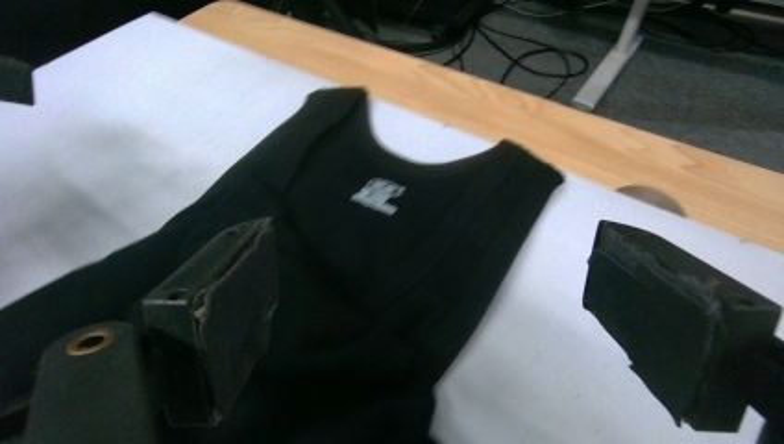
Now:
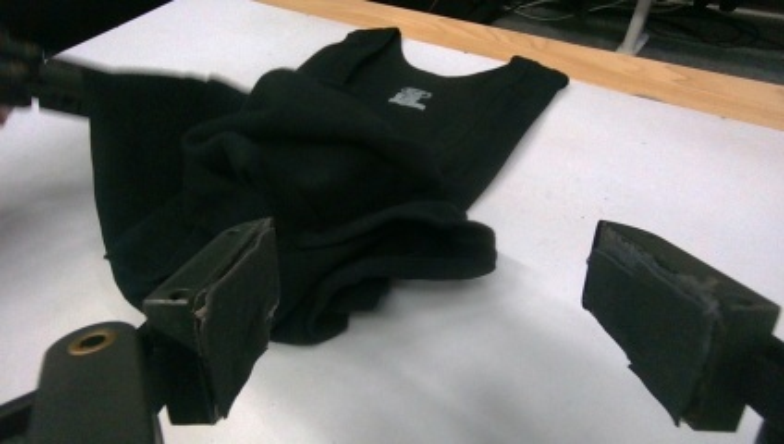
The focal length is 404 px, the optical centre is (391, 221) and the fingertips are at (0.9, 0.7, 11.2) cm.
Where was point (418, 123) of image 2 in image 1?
[386, 235]
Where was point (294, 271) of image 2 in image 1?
out of view
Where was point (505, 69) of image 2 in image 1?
[492, 157]
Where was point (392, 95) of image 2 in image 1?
[357, 190]
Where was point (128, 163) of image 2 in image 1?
out of view
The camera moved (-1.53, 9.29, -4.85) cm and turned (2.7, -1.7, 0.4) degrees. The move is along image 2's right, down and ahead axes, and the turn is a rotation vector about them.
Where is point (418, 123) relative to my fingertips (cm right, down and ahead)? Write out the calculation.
Match in image 1: (386, 235)
Lens distortion: small
Without the rotation = (386, 235) rotated by (-2.7, 1.7, -0.4) degrees = (398, 254)
Parallax in y = 254 - 123 = 131 px
Pixels from centre = 254 - 221 = 33 px
Depth = (focal length * move down - pixels from centre * move ahead) / parallax = (404 * 9.29 - 33 * (-4.85)) / 131 = (3753.16 - (-160.05)) / 131 = 3913.21 / 131 = 29.9 cm
Right of the camera = (x - centre x) * depth / focal length = (418 - 391) * 29.9 / 404 = 2.0 cm
Down from the camera = (y - centre y) * depth / focal length = (123 - 221) * 29.9 / 404 = -7.3 cm
Offset = (right, down, depth) - fingertips = (2.0, -7.3, 29.9) - (0.9, 0.7, 11.2) = (1.1, -8.0, 18.7) cm
Between the fingers? no
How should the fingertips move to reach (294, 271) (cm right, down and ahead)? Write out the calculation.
Match in image 1: out of view, so can't triangulate
Depth ~ 18.0 cm
Right of the camera = (x - centre x) * depth / focal length = (294 - 391) * 18.0 / 404 = -4.3 cm
Down from the camera = (y - centre y) * depth / focal length = (271 - 221) * 18.0 / 404 = 2.2 cm
Offset = (right, down, depth) - fingertips = (-4.3, 2.2, 18.0) - (0.9, 0.7, 11.2) = (-5.2, 1.5, 6.8) cm
Between the fingers? no
